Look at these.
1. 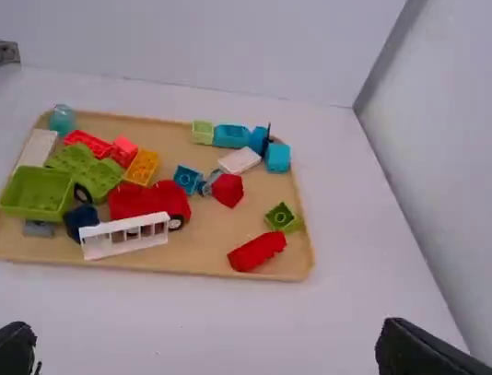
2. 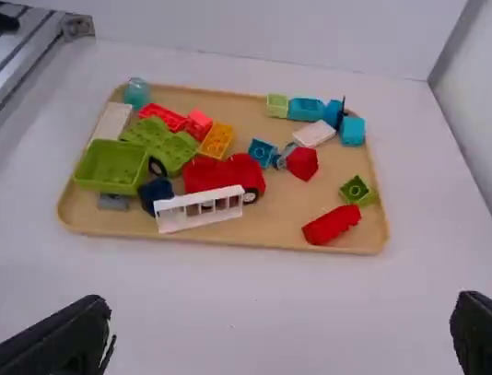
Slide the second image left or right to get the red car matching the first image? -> Left
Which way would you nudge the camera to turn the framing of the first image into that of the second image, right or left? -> Left
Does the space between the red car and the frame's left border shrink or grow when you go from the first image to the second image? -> Grow
